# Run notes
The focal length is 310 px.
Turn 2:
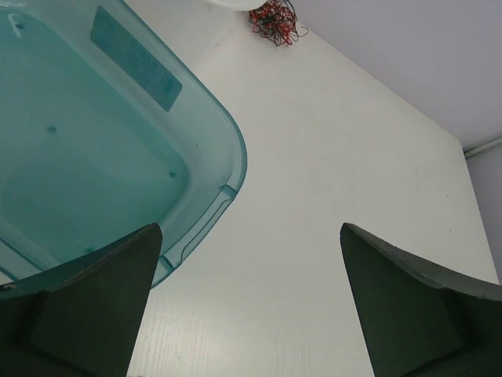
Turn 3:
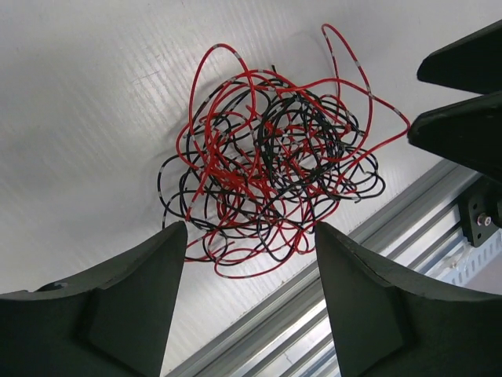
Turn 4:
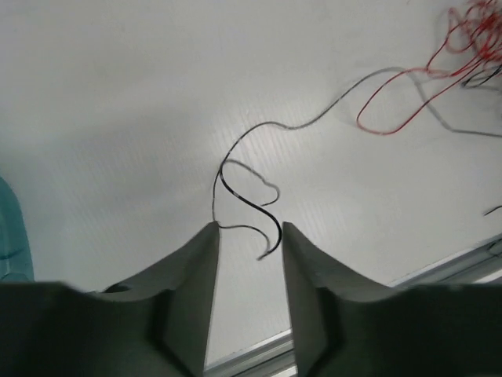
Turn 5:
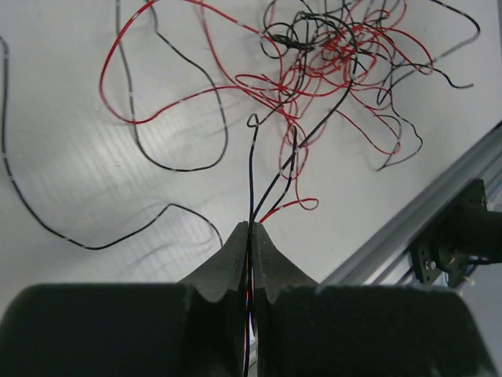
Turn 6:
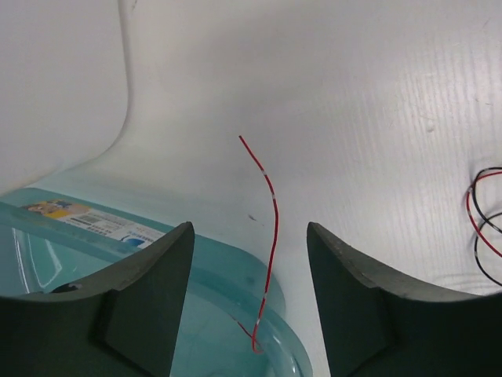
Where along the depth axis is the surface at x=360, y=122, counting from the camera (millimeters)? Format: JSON {"value_mm": 194}
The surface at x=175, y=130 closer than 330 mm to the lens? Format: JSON {"value": true}
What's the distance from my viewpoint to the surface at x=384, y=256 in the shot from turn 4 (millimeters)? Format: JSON {"value_mm": 307}
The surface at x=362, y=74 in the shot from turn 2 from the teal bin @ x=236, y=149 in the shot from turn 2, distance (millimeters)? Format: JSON {"value_mm": 541}
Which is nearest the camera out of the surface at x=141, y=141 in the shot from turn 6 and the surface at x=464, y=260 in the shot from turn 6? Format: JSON {"value": "surface at x=464, y=260 in the shot from turn 6"}
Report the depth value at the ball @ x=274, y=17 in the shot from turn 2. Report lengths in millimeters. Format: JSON {"value_mm": 568}
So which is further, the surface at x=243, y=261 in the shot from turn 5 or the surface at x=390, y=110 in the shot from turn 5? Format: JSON {"value": "surface at x=390, y=110 in the shot from turn 5"}
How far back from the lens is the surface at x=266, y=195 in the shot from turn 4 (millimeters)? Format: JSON {"value_mm": 278}
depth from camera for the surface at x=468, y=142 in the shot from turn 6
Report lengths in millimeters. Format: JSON {"value_mm": 178}
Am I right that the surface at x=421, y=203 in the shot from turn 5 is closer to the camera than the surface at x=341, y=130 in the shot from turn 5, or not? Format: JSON {"value": false}
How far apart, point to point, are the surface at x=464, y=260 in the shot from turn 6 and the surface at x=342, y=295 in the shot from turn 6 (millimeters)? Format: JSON {"value_mm": 158}
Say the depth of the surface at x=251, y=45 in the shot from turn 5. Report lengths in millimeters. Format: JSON {"value_mm": 228}
